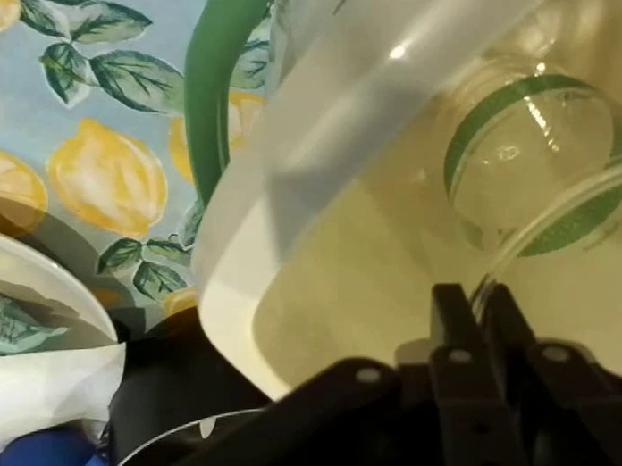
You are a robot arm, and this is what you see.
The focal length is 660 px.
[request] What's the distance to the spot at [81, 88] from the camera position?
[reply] 34.8 centimetres
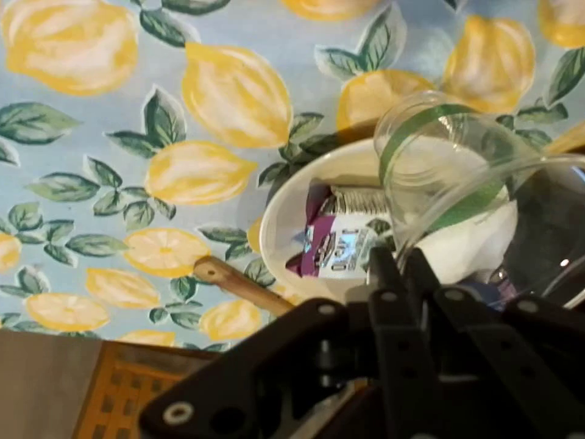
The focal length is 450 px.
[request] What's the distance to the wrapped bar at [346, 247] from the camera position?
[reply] 37.1 centimetres
